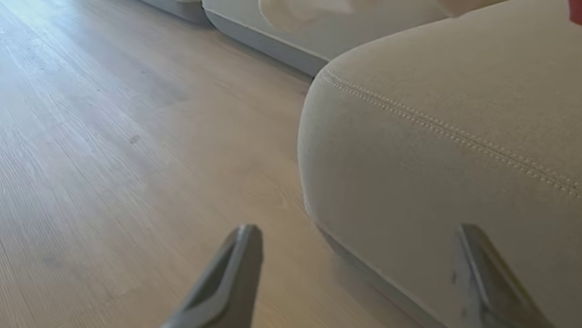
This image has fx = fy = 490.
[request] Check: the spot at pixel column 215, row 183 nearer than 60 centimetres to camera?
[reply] No
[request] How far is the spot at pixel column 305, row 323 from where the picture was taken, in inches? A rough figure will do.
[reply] Roughly 28 inches from the viewpoint.
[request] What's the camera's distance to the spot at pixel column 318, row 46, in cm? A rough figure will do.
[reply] About 126 centimetres from the camera.
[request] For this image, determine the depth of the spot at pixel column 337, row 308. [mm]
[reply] I'd say 727 millimetres.
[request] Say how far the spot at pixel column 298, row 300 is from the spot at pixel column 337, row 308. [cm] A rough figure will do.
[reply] Just about 6 centimetres.
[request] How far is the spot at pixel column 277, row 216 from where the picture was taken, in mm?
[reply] The camera is 928 millimetres from the spot at pixel column 277, row 216.
